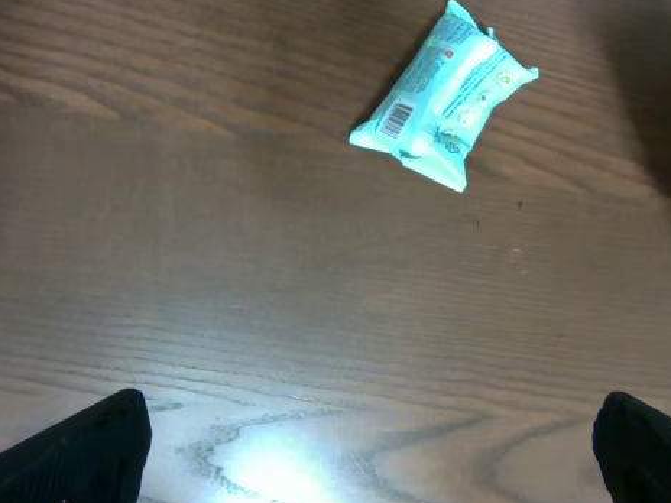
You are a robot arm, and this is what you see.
How far does the spot at (x=561, y=393) lie from the point of view of this shot?

355 millimeters

Estimate the real-world distance between the spot at (x=446, y=96) and the spot at (x=587, y=142).

137 millimeters

distance the spot at (x=561, y=393) and the spot at (x=495, y=123)

217 millimeters

So how far away from us is the spot at (x=446, y=96) in this picture?

312 millimeters

